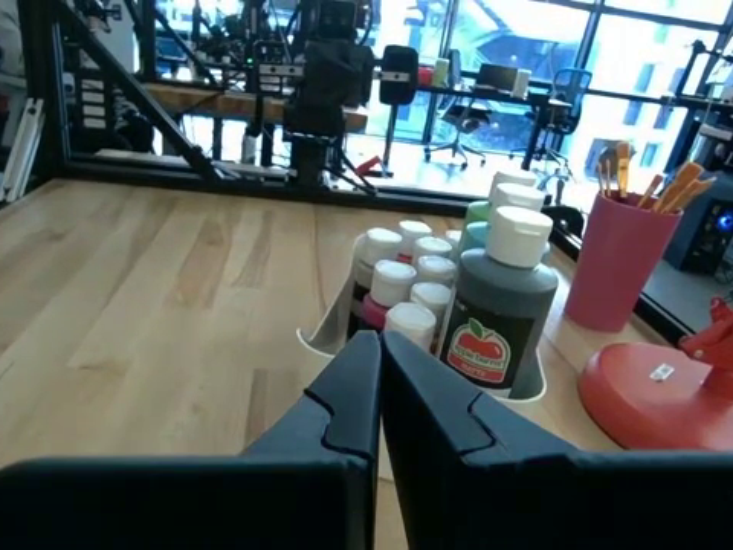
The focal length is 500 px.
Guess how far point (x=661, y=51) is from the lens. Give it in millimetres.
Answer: 4573 millimetres.
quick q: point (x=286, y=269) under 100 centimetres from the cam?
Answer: Yes.
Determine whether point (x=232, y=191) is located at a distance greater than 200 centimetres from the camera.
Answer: No.
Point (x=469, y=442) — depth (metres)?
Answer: 0.063 metres.
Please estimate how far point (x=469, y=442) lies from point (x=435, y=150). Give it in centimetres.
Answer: 519.6 centimetres.
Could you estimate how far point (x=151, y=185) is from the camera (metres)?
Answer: 0.711 metres.
